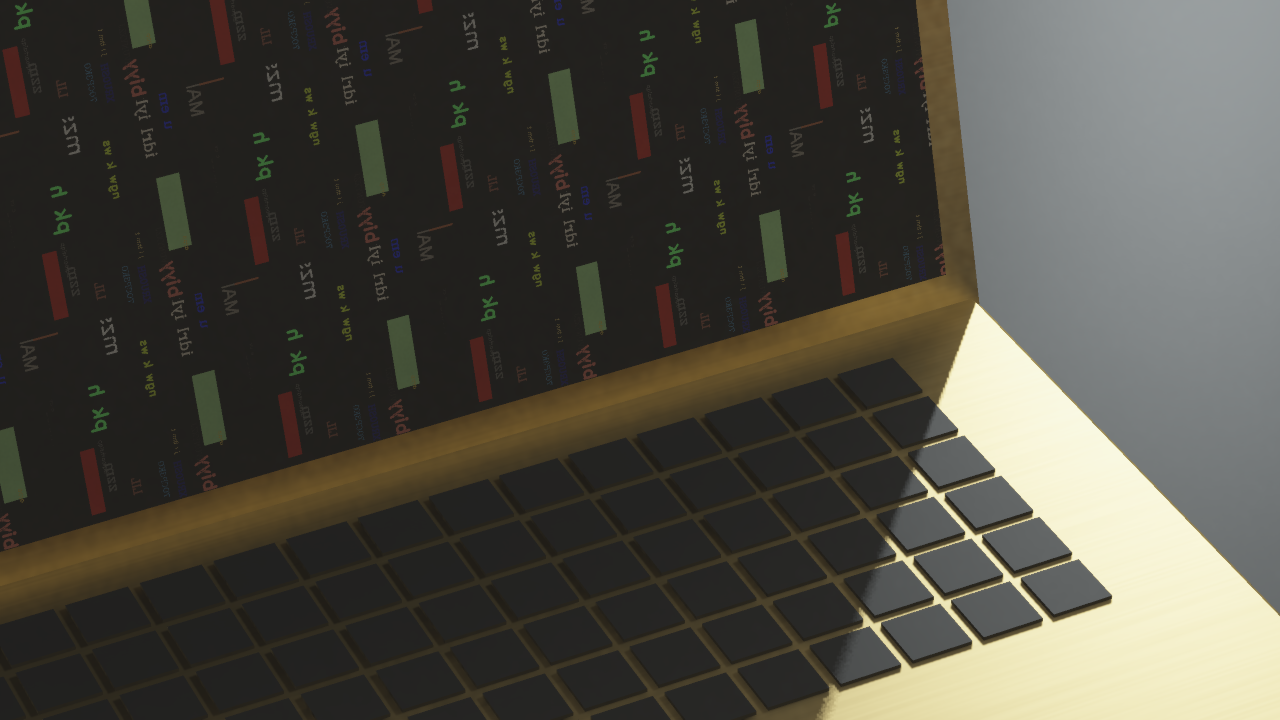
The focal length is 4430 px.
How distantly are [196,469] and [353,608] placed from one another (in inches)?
2.24

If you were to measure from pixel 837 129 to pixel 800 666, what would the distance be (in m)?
0.160

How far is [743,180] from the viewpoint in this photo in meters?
1.123

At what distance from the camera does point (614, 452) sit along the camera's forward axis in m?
1.109

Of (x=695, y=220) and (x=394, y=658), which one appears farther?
(x=695, y=220)

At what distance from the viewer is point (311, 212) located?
1076mm

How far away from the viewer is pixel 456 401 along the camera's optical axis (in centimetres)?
110.8

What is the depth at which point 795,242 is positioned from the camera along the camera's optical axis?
113.5cm

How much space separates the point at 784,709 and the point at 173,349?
174 mm

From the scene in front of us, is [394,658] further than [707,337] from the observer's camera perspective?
No

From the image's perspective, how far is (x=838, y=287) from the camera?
1144 millimetres

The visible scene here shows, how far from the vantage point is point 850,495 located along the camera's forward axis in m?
1.093

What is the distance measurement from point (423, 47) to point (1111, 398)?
0.678 ft

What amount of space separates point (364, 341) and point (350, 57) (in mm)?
73

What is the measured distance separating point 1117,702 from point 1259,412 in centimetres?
13.9

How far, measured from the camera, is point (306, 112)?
42.01 inches

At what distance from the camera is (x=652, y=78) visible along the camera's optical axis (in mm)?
1103

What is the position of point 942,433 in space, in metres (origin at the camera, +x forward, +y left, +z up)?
(1.112, -0.076, -0.018)

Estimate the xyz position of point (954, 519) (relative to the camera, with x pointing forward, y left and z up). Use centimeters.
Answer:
(108.3, -7.7, -3.9)

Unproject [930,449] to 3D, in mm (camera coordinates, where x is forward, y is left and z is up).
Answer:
(1107, -73, -22)
